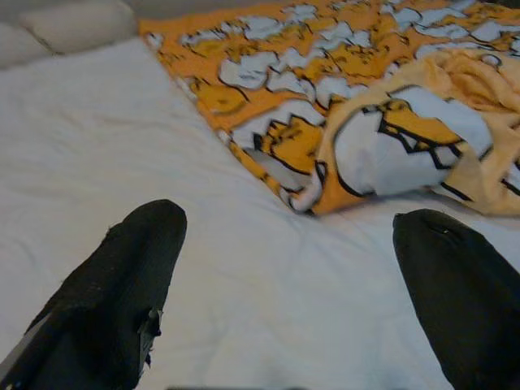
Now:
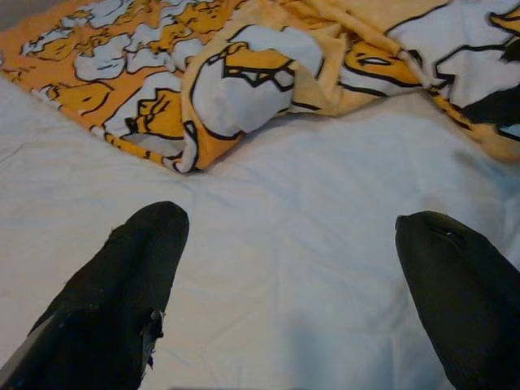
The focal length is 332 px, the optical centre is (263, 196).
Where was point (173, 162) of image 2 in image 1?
[289, 195]
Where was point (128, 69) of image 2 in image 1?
[268, 86]
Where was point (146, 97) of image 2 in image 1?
[279, 118]
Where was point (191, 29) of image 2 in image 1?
[339, 67]
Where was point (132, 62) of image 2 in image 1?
[274, 80]
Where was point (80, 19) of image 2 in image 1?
[236, 28]
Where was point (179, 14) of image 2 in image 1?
[332, 50]
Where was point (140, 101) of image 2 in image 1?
[271, 121]
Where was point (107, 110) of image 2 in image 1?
[237, 118]
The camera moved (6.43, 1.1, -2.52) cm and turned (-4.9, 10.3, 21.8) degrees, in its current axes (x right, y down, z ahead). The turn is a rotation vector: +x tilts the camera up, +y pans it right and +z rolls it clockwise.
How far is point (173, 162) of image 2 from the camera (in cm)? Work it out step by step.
Same point in image 1: (289, 195)
Lens distortion: small
Without the rotation = (289, 195) rotated by (4.9, -10.3, -21.8) degrees = (223, 169)
Shift in x = 223 − 173 = 50 px
Pixels from centre = 223 − 263 = -40 px
Depth = (focal length × move right − pixels from centre × move ahead) ÷ shift = (332 × 6.43 − (-40) × (-2.52)) ÷ 50 = (2134.76 − 100.8) ÷ 50 = 2033.96 ÷ 50 = 40.7 cm
